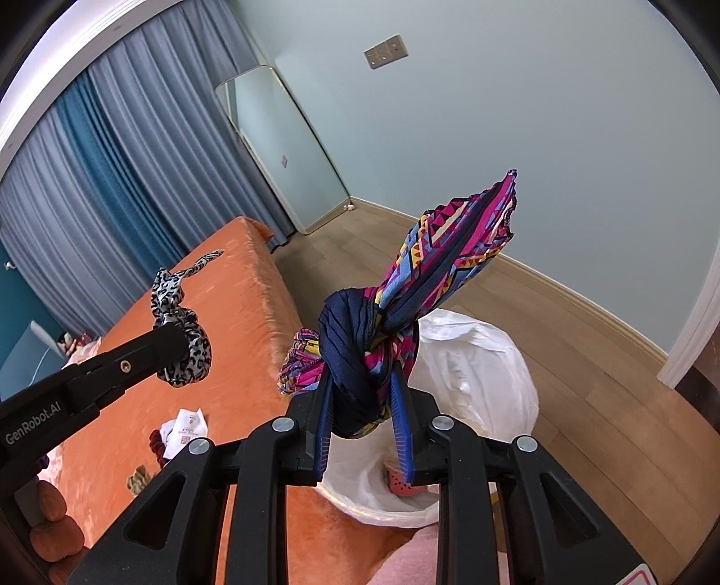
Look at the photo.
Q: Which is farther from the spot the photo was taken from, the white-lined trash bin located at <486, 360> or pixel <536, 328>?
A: Pixel <536, 328>.
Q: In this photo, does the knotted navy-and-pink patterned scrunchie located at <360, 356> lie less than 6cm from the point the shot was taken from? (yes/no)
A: No.
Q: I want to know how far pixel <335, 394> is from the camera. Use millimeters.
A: Roughly 108mm.
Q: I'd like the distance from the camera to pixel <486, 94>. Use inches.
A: Roughly 22in.
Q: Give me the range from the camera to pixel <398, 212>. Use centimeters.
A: Roughly 159cm.
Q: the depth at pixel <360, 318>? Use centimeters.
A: Roughly 12cm.
